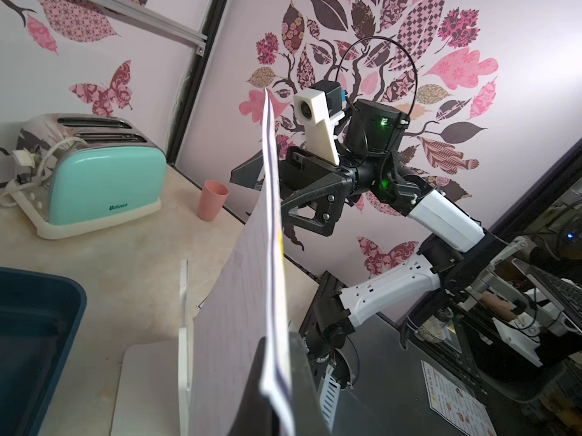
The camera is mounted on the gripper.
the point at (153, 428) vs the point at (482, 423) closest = The point at (153, 428)
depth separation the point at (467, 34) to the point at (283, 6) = 10.7 centimetres
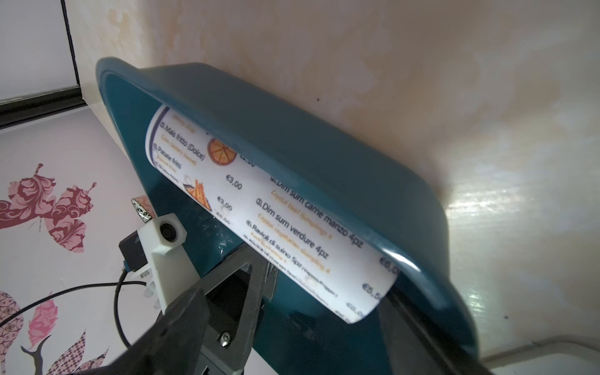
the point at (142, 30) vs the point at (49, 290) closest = The point at (142, 30)
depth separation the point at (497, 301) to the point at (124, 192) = 39.4 centimetres
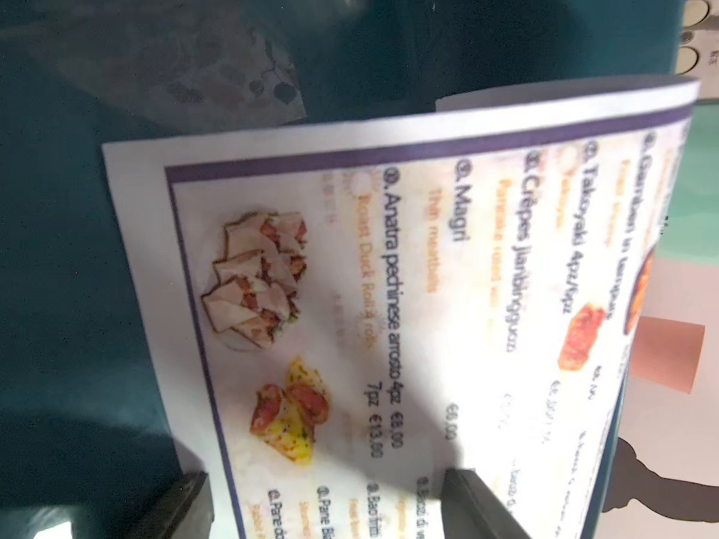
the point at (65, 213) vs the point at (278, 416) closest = The point at (65, 213)
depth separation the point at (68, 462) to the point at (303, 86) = 2.0 centimetres
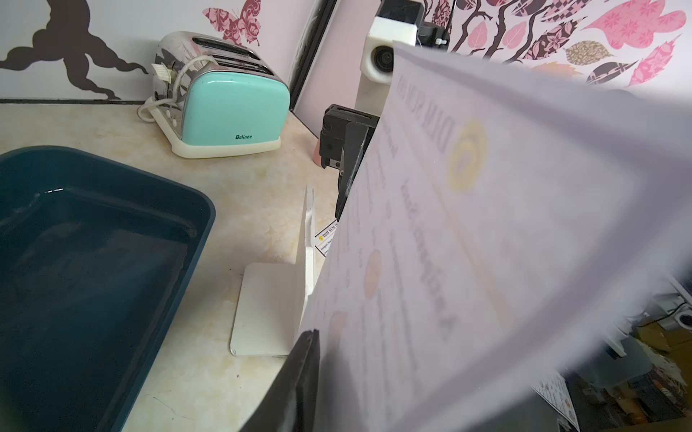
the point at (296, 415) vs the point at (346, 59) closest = The point at (296, 415)
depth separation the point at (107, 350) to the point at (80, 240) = 5.3 centimetres
